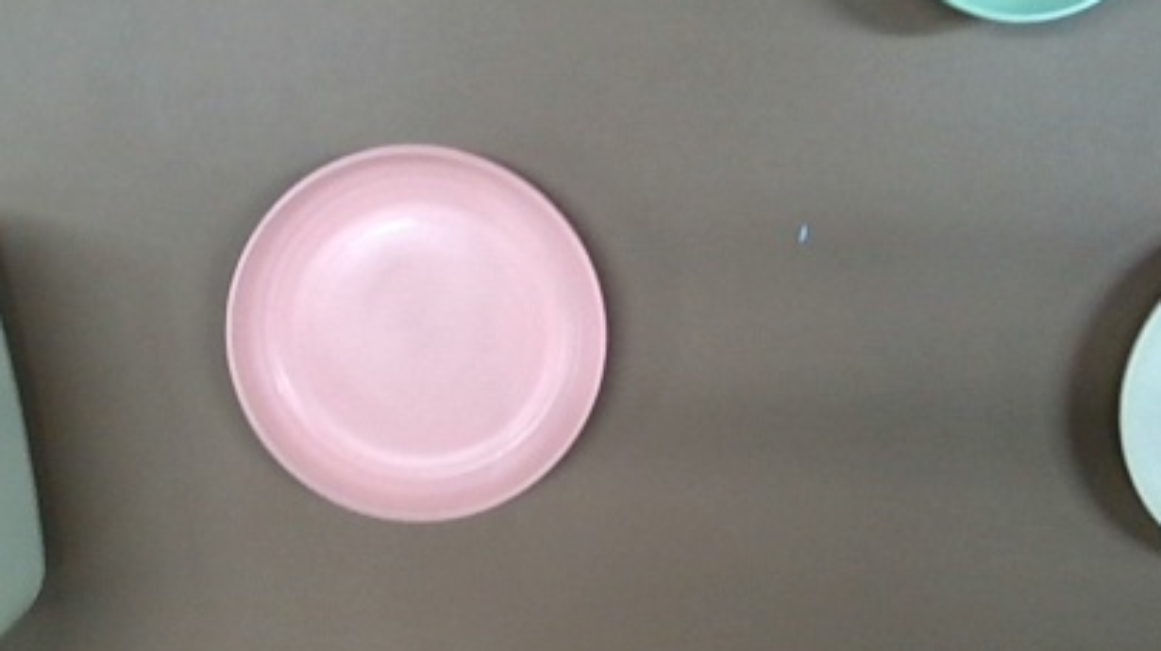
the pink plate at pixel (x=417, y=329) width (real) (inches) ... 8.0
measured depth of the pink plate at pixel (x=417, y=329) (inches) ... 23.5
